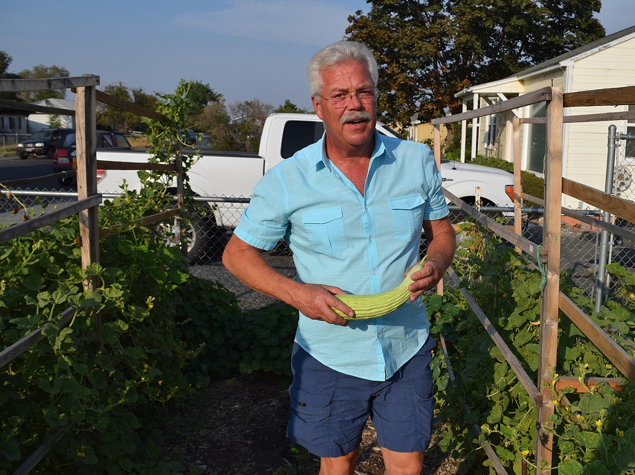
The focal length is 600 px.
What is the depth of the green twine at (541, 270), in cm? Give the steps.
Edge pixels: (538, 245), (543, 289)
Real size ≈ 16.8 cm
Size in pixels = √((543 - 538)² + (289 - 245)²) = 44 px
Distance = focal length · real size / size in pixels = 600 · 16.8 / 44 = 229.1 cm
